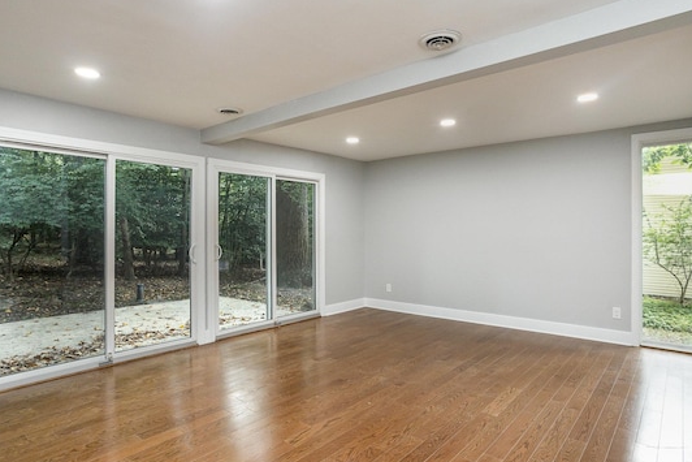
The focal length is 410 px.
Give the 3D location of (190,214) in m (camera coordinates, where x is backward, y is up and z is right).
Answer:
(-4.62, 0.19, -1.75)

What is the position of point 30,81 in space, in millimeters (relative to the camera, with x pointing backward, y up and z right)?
(-3144, 1143, -2408)

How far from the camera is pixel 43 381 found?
355 centimetres

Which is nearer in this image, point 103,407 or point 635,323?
point 103,407

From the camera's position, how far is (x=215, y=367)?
12.7ft

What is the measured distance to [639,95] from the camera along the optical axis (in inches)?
133

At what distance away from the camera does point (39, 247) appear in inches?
142

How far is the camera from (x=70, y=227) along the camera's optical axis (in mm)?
3773

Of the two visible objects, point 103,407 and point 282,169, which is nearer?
point 103,407

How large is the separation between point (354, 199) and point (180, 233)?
299cm

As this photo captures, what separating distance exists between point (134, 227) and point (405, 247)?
12.5ft

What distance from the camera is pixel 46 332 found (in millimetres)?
3678

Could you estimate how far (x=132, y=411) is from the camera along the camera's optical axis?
2.93 metres

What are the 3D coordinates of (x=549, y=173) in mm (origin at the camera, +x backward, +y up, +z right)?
(-5024, 713, 2538)

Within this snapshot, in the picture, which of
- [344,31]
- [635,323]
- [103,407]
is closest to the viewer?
[344,31]

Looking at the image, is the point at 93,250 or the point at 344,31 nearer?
the point at 344,31

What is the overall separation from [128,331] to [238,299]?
4.33ft

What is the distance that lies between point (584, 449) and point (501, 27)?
2.48 metres

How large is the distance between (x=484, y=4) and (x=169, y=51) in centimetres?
193

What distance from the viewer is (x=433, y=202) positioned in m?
6.07

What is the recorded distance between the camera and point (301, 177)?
5835 millimetres

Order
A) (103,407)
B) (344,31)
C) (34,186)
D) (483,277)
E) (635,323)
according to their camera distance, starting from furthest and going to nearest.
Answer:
1. (483,277)
2. (635,323)
3. (34,186)
4. (103,407)
5. (344,31)

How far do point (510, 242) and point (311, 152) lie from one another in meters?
3.04
